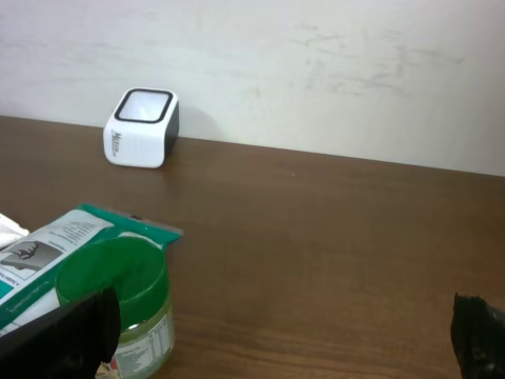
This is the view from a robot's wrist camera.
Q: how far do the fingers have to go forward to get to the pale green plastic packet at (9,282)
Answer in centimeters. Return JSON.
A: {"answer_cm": 14.9}
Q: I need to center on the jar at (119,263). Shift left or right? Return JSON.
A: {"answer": "left"}
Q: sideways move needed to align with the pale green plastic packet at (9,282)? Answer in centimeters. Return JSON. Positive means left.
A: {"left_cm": 22.2}
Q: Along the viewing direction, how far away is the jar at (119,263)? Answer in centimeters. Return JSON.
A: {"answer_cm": 22.5}
